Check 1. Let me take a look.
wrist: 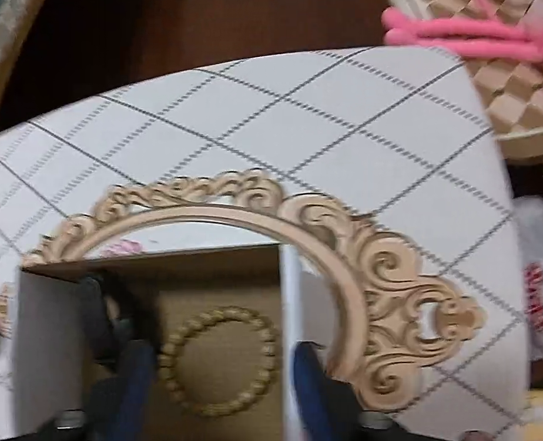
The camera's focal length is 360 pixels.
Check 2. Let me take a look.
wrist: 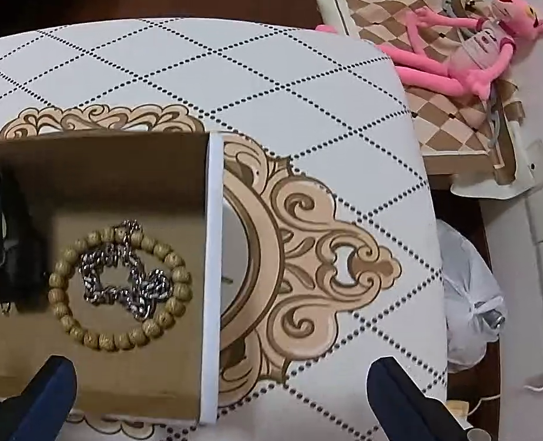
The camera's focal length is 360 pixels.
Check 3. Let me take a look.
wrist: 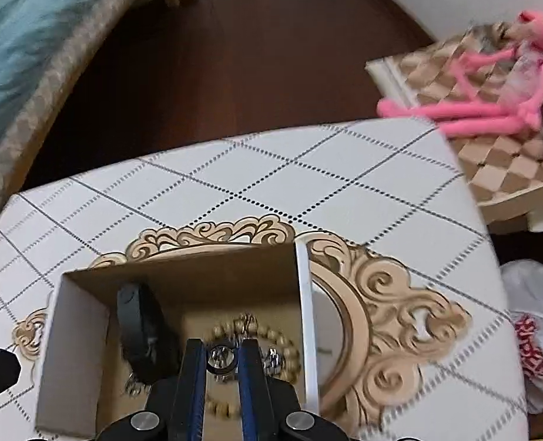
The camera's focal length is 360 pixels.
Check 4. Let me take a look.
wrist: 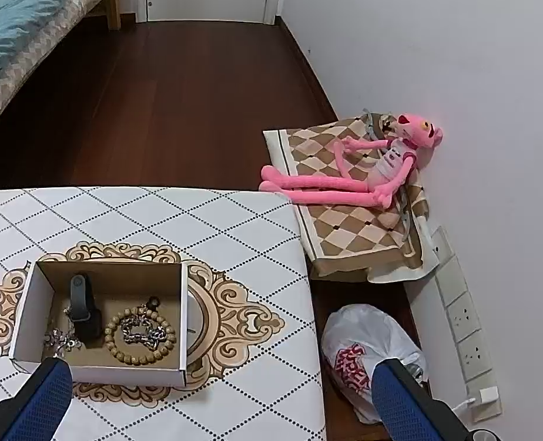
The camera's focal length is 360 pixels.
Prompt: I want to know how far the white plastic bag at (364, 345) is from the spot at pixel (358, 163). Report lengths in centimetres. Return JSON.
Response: {"answer_cm": 51.1}

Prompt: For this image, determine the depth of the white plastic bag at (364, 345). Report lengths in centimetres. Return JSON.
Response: {"answer_cm": 73.4}

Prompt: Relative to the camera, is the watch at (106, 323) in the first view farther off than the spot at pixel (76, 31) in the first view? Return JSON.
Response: {"answer": false}

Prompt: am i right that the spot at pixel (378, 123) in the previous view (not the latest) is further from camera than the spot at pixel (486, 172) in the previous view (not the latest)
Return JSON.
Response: {"answer": false}

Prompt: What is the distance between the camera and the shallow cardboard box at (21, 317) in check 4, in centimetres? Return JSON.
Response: {"answer_cm": 30.0}

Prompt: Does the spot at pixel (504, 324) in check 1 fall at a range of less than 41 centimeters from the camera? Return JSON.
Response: {"answer": true}

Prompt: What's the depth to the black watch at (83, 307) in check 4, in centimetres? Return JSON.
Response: {"answer_cm": 34.3}

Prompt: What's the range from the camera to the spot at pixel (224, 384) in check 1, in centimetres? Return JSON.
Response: {"answer_cm": 21.6}

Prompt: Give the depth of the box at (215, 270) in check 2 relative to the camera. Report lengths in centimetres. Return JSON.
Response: {"answer_cm": 13.2}

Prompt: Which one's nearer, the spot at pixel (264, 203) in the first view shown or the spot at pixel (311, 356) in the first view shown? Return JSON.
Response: {"answer": "spot at pixel (311, 356) in the first view shown"}

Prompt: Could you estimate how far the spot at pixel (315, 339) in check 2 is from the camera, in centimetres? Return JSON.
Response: {"answer_cm": 19.9}

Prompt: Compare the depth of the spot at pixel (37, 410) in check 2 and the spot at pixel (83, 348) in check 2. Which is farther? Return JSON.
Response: {"answer": "spot at pixel (83, 348) in check 2"}

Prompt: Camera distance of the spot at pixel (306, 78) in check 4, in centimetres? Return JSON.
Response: {"answer_cm": 177.8}

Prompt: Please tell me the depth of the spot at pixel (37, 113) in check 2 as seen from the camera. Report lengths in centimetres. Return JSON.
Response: {"answer_cm": 22.6}

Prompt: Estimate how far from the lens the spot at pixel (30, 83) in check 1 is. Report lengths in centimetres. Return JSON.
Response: {"answer_cm": 104.7}

